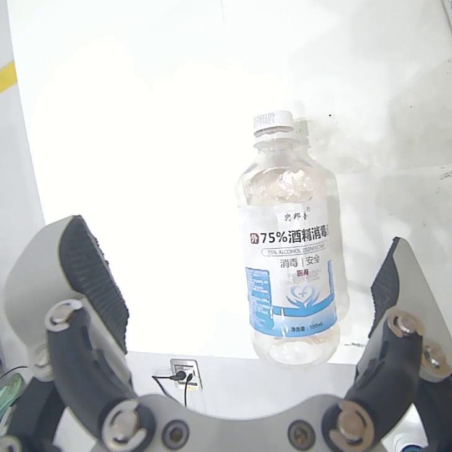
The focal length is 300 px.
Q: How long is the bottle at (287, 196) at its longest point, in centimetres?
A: 17 centimetres
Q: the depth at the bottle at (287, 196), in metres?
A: 0.19 metres
